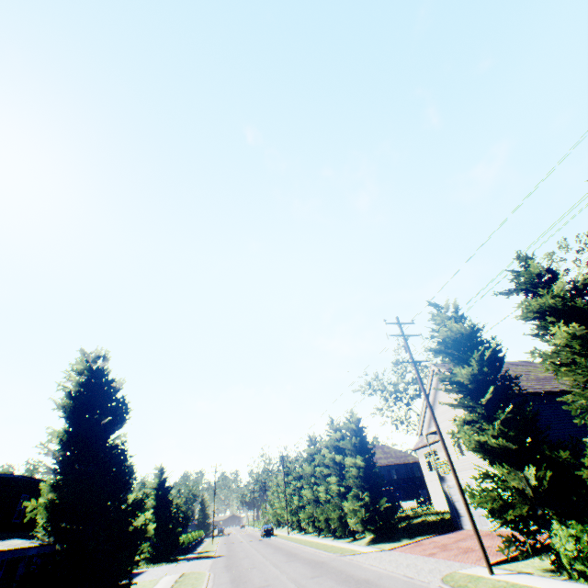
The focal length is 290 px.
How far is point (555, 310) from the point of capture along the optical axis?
432 inches

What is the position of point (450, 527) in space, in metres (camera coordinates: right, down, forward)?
(12.35, 18.43, 23.17)

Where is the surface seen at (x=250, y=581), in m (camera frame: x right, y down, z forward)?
(-2.51, 16.49, 16.89)

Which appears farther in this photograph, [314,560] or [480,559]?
[314,560]

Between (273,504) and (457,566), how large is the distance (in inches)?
2780

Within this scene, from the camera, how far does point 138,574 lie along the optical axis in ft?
84.4

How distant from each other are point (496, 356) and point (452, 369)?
2.16 m

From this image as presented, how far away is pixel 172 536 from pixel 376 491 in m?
25.5

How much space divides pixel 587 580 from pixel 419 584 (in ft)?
18.3

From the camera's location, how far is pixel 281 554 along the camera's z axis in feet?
86.1

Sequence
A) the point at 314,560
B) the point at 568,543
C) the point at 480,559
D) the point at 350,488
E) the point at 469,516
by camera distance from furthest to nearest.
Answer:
the point at 350,488, the point at 314,560, the point at 480,559, the point at 469,516, the point at 568,543

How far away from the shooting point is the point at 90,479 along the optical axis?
18.2 metres

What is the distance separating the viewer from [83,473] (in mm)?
18312

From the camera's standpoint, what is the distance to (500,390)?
600 inches

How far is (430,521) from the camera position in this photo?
24938 millimetres

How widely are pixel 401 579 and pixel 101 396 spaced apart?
20412mm

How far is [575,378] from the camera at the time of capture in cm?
1016

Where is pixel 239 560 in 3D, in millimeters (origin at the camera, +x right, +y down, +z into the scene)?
(-4765, 23263, 25625)

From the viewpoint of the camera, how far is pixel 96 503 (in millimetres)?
17188

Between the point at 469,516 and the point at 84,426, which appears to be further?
the point at 84,426

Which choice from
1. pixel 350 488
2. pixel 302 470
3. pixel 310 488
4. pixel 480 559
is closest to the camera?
pixel 480 559

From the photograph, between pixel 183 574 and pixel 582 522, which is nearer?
pixel 582 522

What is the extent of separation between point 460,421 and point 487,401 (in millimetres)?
1613
